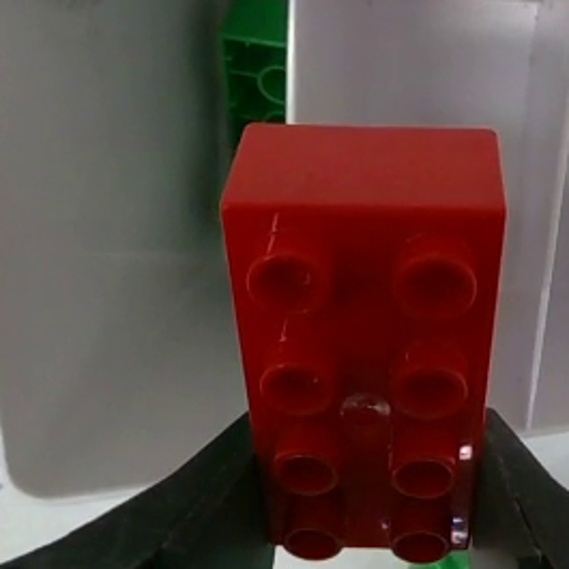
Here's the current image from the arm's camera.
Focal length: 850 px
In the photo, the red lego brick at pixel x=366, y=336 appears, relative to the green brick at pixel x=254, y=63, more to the right.
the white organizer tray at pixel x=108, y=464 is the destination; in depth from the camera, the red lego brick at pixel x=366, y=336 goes farther
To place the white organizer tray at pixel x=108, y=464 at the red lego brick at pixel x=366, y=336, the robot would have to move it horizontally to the right in the image.
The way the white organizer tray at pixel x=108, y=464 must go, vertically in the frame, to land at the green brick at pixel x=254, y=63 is up.
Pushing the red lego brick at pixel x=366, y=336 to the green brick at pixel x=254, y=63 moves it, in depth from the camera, farther
